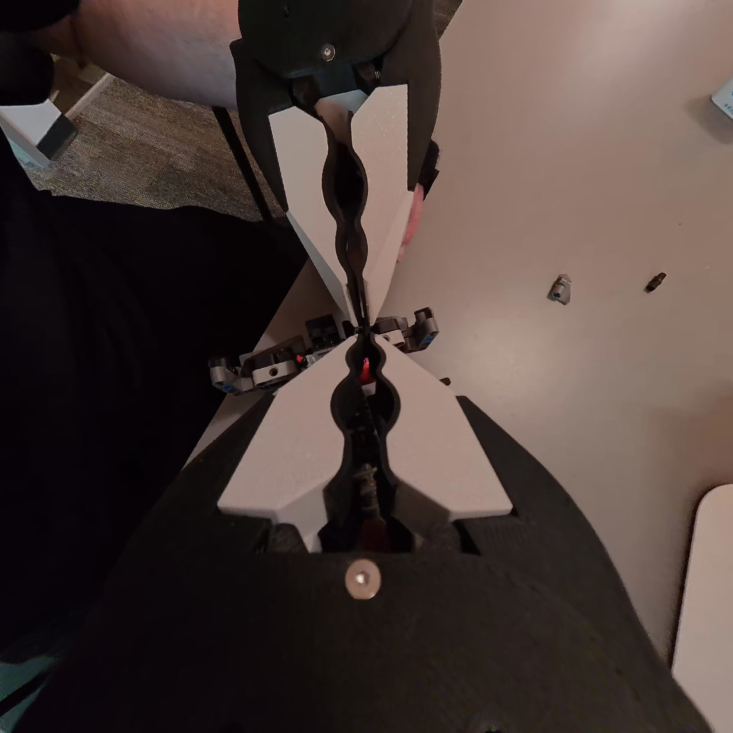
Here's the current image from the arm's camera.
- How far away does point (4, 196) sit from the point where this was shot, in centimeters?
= 19.0
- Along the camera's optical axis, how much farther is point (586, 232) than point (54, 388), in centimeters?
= 6.0
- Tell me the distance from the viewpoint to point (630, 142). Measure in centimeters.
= 26.3
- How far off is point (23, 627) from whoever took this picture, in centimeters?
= 20.7
